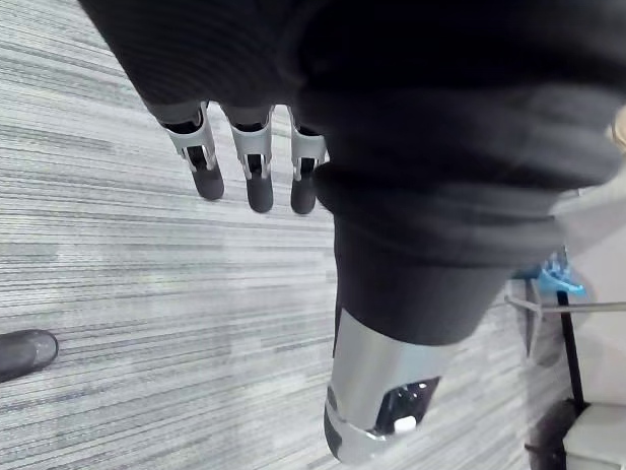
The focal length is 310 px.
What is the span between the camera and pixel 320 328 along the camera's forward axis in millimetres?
740

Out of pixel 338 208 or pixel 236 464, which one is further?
pixel 236 464

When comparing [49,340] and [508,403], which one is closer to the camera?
[49,340]

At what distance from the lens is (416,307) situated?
59 millimetres

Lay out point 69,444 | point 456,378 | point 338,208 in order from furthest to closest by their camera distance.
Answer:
1. point 456,378
2. point 69,444
3. point 338,208

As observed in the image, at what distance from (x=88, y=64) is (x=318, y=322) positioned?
0.675m

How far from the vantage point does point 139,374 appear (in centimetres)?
51.8

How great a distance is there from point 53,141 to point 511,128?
2.135ft

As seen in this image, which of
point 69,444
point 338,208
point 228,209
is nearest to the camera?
point 338,208

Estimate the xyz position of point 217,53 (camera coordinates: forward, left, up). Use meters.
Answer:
(0.071, 0.021, 0.041)

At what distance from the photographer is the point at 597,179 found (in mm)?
54

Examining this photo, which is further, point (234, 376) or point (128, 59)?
point (234, 376)

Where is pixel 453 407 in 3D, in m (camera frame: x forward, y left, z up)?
(1.033, -0.485, -0.598)

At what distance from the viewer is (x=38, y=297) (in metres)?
0.462

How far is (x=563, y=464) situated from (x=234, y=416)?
64.04 inches

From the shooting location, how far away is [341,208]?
6.2 centimetres

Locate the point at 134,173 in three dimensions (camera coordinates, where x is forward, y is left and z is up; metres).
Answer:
(0.559, 0.320, 0.110)

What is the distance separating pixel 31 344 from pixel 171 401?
0.229m

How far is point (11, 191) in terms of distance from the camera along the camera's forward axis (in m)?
0.465

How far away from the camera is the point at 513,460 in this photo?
1249 mm

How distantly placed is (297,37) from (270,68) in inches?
0.72

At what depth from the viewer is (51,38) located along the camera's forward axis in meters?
0.521
